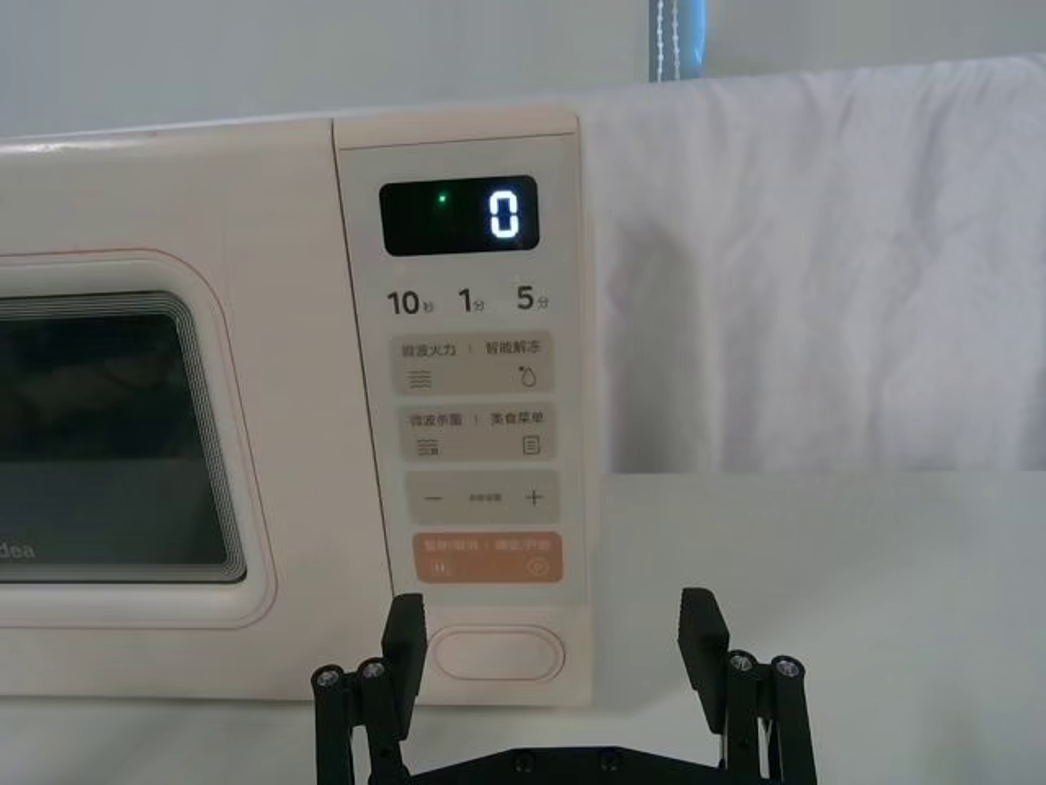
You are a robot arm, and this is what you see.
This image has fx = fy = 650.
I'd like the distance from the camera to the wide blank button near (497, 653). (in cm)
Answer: Its depth is about 27.0 centimetres.
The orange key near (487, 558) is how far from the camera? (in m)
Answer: Its depth is about 0.255 metres.
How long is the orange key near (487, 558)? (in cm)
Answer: Looks like 5.9 centimetres.
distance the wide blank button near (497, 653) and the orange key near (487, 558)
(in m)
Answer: Close to 0.046 metres.
